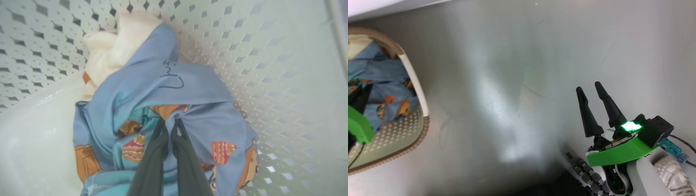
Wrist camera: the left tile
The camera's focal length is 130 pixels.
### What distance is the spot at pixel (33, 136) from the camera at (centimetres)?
I'd say 12.6 cm.

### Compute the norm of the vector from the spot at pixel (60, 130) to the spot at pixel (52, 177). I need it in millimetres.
My estimate is 48 mm.

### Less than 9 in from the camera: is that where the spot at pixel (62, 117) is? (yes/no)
Yes

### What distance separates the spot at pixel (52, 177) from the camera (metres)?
It's roughly 0.129 m from the lens.

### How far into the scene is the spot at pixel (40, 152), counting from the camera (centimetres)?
The spot at pixel (40, 152) sits about 12.7 cm away.

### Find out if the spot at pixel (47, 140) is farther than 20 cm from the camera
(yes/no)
No

